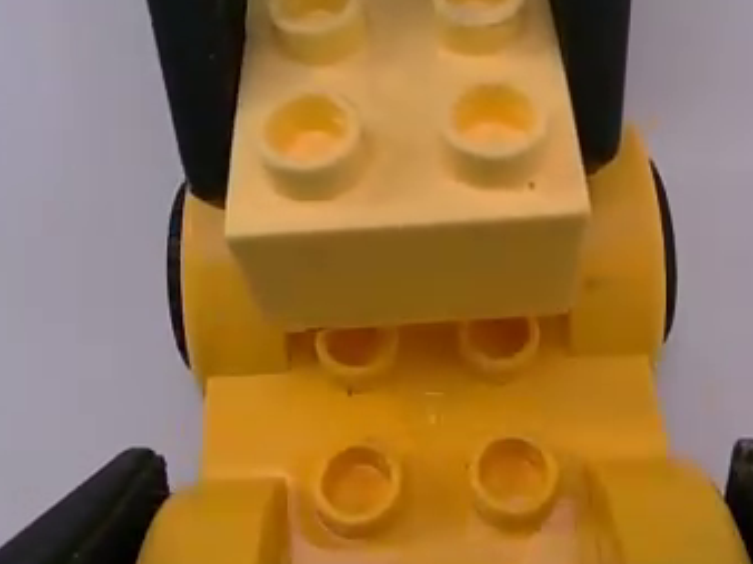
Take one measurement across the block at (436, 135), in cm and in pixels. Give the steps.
Physical size: about 3.3 cm
Endpoints: (236, 149), (574, 127)
Apparent size = sqrt((574 - 236)^2 + (149 - 127)^2) = 339 px
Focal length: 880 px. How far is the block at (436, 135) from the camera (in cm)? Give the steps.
Distance = focal length * physical size / apparent size = 880 * 3.3 / 339 = 8.6 cm
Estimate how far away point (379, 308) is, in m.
0.092
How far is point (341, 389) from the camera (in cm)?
10.1
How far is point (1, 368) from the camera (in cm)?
12.4
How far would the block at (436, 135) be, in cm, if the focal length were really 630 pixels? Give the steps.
Distance = focal length * physical size / apparent size = 630 * 3.3 / 339 = 6.1 cm
